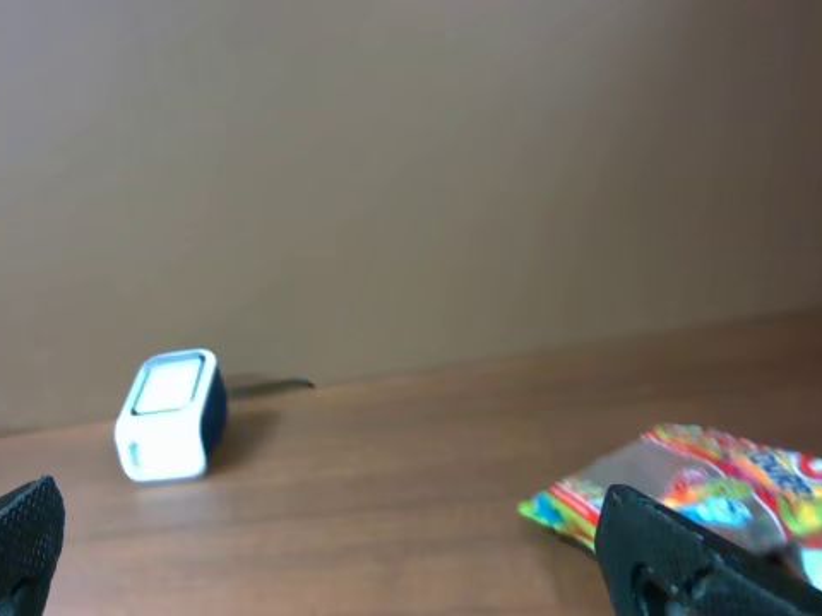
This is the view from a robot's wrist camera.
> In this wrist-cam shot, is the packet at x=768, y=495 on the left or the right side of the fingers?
Right
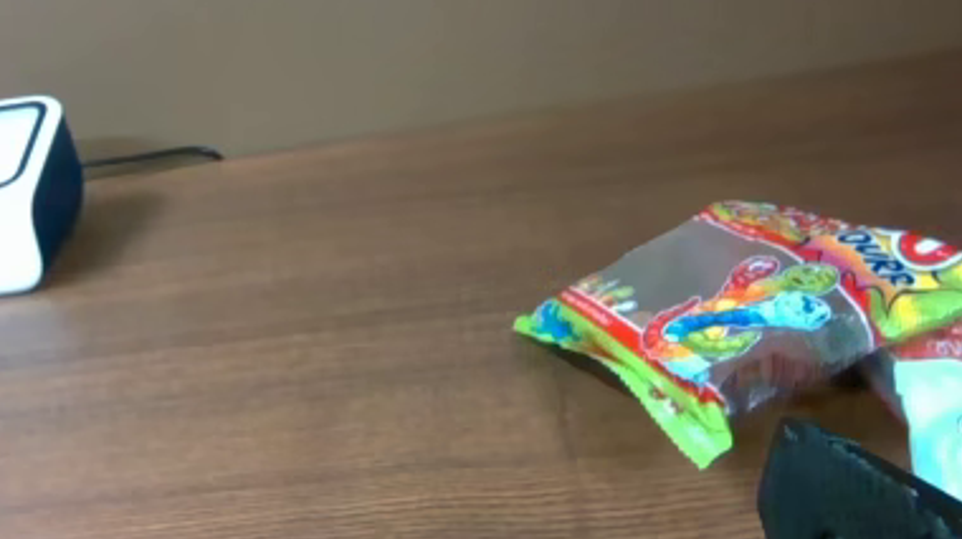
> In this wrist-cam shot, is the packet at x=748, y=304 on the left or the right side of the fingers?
Right
